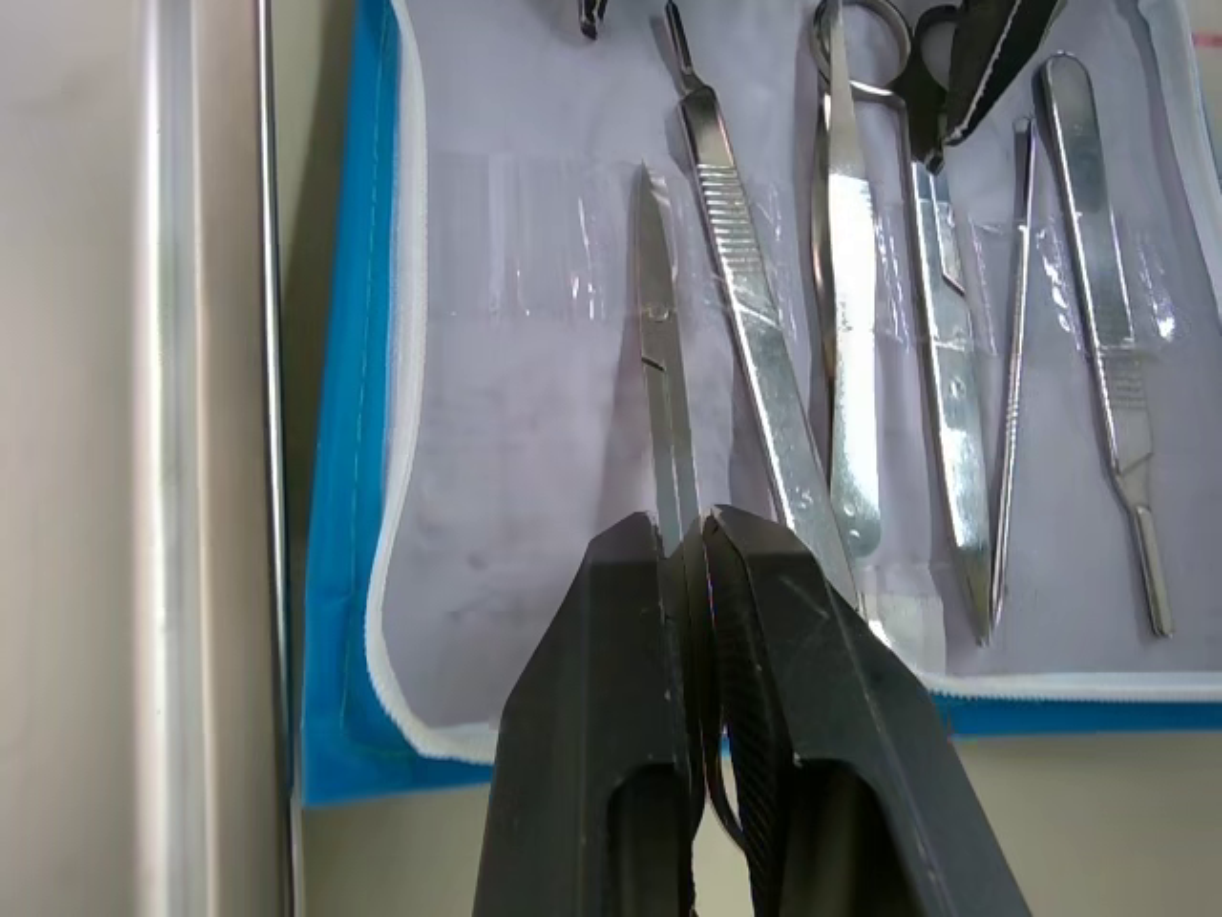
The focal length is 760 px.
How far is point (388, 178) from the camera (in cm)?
13.3
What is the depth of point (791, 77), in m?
0.156
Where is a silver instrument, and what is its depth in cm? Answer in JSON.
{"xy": [1066, 81], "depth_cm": 16.5}
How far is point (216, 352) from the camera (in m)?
0.131
